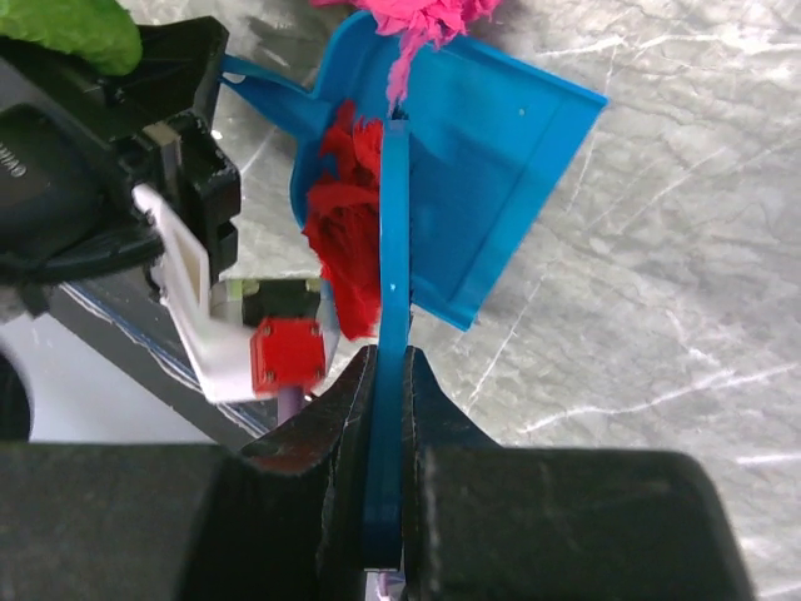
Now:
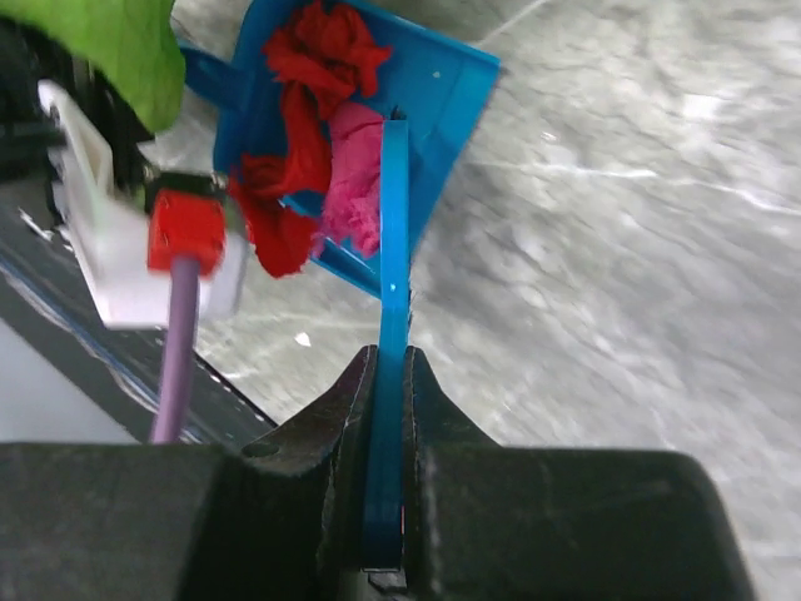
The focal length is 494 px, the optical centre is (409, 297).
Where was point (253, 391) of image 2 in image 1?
hidden
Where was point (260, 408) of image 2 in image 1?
hidden
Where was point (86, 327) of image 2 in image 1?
[124, 316]
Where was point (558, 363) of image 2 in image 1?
[557, 276]
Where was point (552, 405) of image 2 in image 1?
[559, 323]
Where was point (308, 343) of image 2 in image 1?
hidden
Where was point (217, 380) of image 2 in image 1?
hidden
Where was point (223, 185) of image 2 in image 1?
moved
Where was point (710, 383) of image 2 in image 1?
[727, 271]
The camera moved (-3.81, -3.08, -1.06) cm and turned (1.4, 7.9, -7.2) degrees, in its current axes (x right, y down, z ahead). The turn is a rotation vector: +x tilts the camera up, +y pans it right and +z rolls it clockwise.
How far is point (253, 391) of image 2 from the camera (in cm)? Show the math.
Same point in image 1: hidden, so can't triangulate
Depth by eye ≈ 33.6 cm
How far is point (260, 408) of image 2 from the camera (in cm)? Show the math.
Same point in image 1: hidden, so can't triangulate
Depth by eye ≈ 33.9 cm
